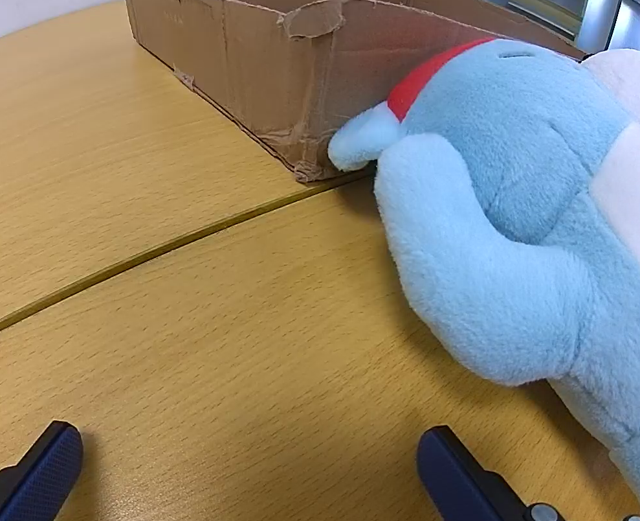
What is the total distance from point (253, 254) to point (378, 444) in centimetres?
9.1

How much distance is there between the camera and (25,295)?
0.427 ft

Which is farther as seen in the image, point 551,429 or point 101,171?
point 101,171

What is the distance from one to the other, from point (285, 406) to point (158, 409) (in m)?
0.043

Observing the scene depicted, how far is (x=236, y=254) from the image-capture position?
165 millimetres

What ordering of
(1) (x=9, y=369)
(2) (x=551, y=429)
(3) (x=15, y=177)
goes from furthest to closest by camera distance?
(3) (x=15, y=177), (2) (x=551, y=429), (1) (x=9, y=369)

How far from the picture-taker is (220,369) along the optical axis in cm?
13.2

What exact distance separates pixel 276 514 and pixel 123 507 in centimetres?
4.9

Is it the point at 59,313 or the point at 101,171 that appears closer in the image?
the point at 59,313

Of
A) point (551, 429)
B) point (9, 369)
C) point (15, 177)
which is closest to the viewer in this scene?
point (9, 369)

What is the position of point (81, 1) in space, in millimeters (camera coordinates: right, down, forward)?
(-439, -548, 571)

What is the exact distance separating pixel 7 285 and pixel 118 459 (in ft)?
0.304

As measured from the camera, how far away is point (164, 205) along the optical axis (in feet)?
0.570

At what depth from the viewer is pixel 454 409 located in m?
0.136

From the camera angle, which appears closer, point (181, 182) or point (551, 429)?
point (551, 429)

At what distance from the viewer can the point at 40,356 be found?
11.8 cm

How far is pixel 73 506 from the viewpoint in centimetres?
8.9

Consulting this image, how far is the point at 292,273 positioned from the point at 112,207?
0.092m

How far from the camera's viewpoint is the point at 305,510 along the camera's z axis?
10.8 centimetres

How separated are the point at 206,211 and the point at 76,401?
3.92 inches

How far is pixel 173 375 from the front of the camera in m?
0.127

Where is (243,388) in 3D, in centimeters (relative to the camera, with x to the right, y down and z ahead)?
(-2.6, 4.4, 12.9)

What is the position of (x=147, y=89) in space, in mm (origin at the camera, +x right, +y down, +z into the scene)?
(-119, -129, 252)
